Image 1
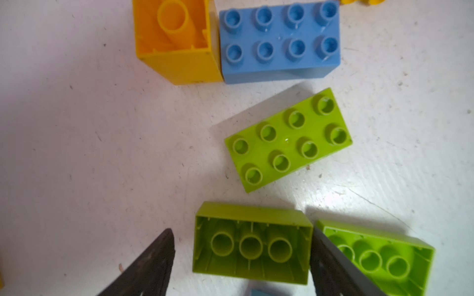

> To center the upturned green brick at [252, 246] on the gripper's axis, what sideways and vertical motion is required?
Right 0.9 cm / down 0.2 cm.
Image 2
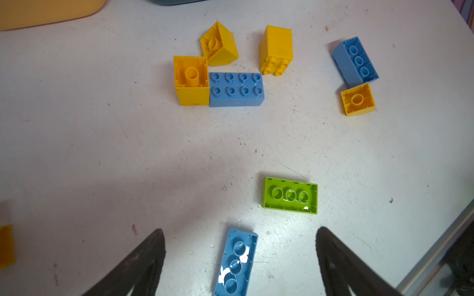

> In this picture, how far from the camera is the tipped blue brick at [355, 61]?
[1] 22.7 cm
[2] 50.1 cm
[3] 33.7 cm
[1]
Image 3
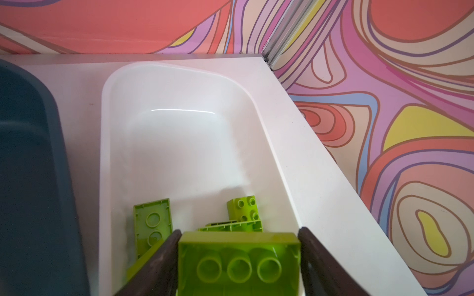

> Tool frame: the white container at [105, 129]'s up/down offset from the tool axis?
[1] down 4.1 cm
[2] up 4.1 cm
[2]
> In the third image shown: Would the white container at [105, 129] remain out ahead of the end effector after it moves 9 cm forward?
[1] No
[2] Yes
[1]
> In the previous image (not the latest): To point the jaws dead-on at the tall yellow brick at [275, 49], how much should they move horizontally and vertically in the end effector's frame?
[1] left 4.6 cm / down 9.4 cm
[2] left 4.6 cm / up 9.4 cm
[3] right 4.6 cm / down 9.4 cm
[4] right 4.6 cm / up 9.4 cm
[4]
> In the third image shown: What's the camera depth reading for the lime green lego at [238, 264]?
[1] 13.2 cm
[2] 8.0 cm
[2]
